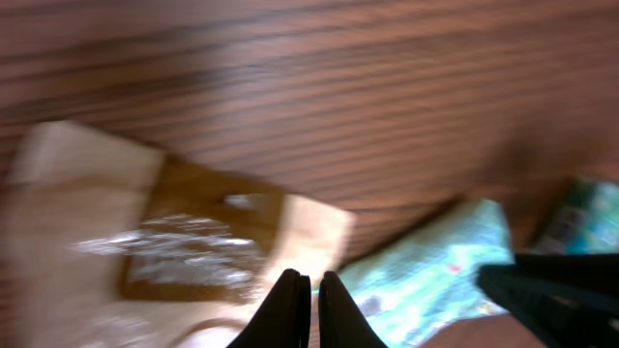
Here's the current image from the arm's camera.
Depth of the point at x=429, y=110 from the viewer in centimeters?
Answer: The estimated depth of the point at x=429, y=110 from the camera is 18.6 centimeters.
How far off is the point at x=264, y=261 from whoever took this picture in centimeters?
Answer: The point at x=264, y=261 sits 16.6 centimeters from the camera.
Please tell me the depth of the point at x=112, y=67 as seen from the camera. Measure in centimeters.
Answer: The image puts the point at x=112, y=67 at a depth of 12.9 centimeters.
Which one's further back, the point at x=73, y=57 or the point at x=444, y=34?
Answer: Given the point at x=73, y=57 and the point at x=444, y=34, the farther one from the lens is the point at x=444, y=34.
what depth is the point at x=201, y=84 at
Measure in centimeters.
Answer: The point at x=201, y=84 is at a depth of 14.2 centimeters.
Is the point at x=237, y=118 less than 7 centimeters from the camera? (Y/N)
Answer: N
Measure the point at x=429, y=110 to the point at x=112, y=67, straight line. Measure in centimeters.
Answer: The estimated distance from the point at x=112, y=67 to the point at x=429, y=110 is 16.3 centimeters.
